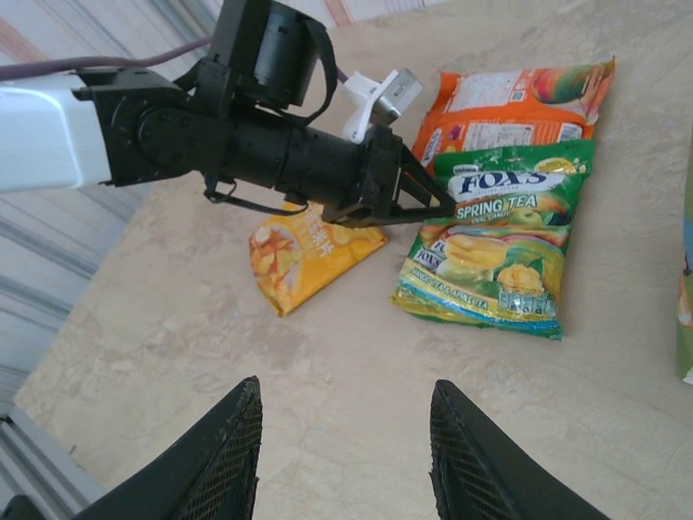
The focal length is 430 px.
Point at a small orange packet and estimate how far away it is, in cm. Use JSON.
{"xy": [482, 111], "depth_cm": 40.4}
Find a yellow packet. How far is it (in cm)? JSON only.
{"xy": [299, 254], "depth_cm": 44.0}
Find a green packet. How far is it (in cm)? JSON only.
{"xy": [482, 268], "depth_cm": 32.3}
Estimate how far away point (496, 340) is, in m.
0.321
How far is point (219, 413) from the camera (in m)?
0.079
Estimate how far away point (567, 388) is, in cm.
28.3
